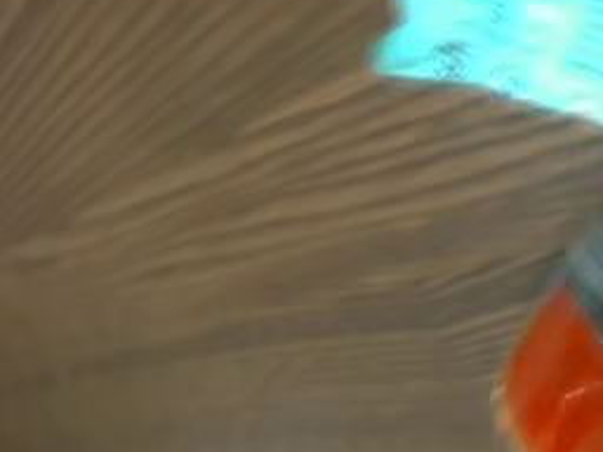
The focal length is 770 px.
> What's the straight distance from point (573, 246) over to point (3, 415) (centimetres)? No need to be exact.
That's roughly 44cm.
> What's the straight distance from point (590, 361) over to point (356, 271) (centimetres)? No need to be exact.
That's roughly 13cm.
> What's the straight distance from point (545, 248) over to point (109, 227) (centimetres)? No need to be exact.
That's roughly 22cm.
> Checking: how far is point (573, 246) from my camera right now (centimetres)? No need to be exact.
The camera is 22cm from point (573, 246).
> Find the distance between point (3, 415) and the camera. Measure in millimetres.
About 538mm from the camera.
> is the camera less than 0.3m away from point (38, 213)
No
